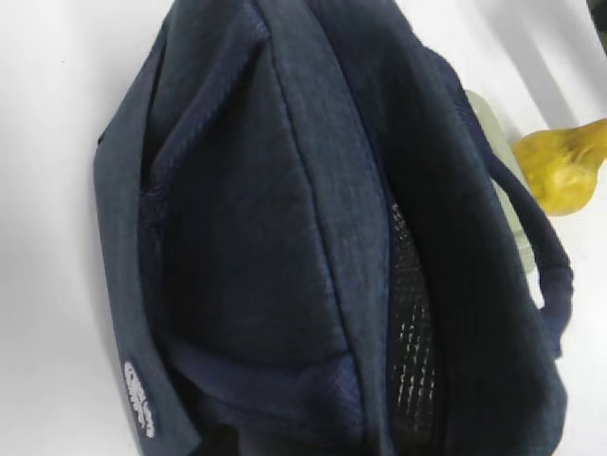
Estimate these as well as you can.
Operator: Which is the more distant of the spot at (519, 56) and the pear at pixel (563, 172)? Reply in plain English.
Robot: It's the spot at (519, 56).
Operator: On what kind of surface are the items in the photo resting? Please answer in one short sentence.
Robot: The items are resting on a plain white surface.
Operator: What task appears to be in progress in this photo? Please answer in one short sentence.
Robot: The exact task is unclear, but it appears to involve handling the dark blue fabric item that fills much of the view.
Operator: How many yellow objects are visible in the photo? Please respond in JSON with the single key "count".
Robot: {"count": 1}
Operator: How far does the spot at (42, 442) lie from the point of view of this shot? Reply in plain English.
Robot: It's roughly 26 centimetres from the lens.
